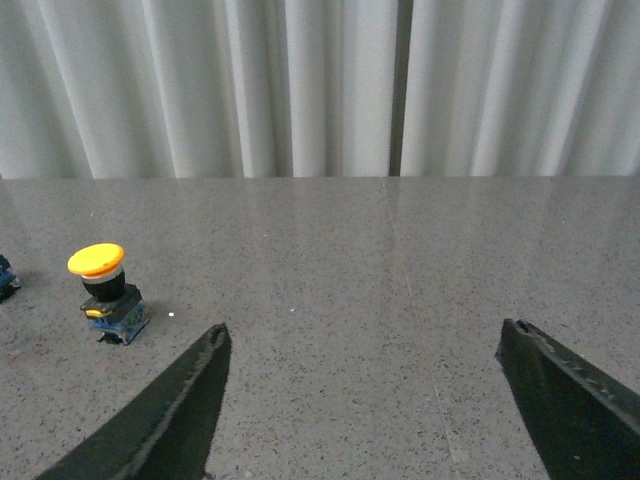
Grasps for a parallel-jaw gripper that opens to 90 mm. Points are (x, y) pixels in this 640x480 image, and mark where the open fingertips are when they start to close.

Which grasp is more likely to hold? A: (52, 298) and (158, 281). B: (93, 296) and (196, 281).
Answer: A

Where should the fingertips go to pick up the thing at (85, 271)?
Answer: [[64, 298], [145, 273]]

